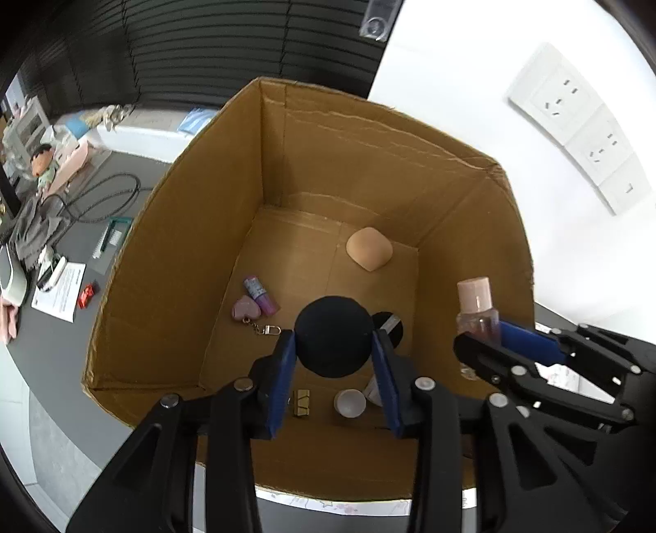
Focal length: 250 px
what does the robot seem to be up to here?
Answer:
handling small items in a cardboard box
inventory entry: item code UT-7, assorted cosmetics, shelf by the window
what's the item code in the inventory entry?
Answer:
UT-7
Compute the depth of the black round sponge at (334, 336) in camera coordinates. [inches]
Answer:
4.9
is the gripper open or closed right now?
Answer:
open
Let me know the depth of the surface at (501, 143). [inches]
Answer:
7.8
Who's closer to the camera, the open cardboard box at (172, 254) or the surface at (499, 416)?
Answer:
surface at (499, 416)
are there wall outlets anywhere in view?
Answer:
yes, there are white outlets on the wall at the upper right.
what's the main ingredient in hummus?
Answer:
chickpeas
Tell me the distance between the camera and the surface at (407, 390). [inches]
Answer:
3.3
